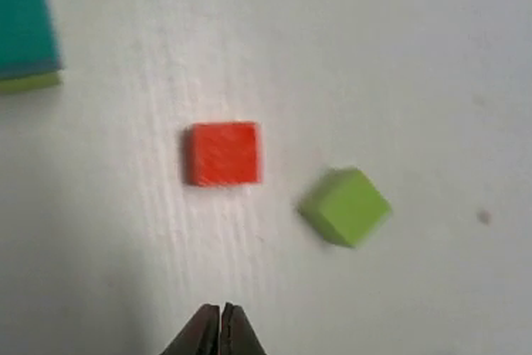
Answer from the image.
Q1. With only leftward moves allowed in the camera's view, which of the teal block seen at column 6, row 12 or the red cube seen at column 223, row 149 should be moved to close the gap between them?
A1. the red cube

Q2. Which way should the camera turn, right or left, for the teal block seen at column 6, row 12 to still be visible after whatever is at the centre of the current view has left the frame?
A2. left

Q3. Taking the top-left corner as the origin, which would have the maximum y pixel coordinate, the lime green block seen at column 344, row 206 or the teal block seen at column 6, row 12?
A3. the lime green block

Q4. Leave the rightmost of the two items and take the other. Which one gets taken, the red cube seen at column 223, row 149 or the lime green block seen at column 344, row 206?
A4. the red cube

